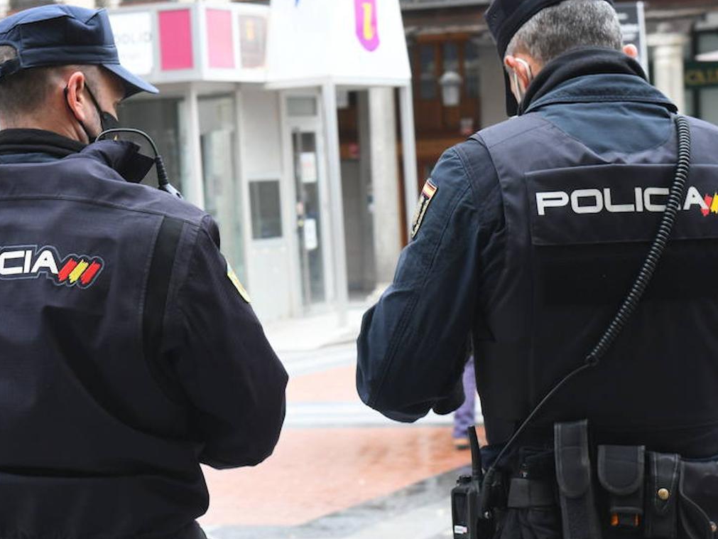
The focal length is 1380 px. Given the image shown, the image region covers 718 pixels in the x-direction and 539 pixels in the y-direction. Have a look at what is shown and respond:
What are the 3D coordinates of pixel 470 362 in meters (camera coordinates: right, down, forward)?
(0.66, 0.55, 8.14)

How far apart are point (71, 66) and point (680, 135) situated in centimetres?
124

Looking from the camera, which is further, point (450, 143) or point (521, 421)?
point (450, 143)

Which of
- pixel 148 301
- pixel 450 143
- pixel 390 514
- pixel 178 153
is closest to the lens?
pixel 148 301

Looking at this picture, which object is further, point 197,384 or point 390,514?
point 390,514

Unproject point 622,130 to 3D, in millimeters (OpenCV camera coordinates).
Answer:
(541, -285, 2840)

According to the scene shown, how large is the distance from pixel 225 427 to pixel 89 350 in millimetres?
322

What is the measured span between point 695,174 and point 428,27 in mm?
21467

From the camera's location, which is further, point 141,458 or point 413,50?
point 413,50

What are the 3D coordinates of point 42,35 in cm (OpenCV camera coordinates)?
(-62, -46, 268)

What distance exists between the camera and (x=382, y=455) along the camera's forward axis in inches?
359

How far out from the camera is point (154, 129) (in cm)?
1703

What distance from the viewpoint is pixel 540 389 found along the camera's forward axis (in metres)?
2.72

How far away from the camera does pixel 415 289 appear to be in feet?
9.01

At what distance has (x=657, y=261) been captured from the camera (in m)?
2.70

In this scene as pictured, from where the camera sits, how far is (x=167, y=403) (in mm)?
2558

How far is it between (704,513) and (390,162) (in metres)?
20.7

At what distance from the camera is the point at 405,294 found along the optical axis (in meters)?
2.75

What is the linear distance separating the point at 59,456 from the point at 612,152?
4.05ft

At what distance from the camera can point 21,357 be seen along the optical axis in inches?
97.5

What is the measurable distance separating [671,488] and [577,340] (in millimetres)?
334

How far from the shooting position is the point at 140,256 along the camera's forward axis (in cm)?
249

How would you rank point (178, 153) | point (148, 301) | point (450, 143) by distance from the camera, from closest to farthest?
point (148, 301)
point (178, 153)
point (450, 143)
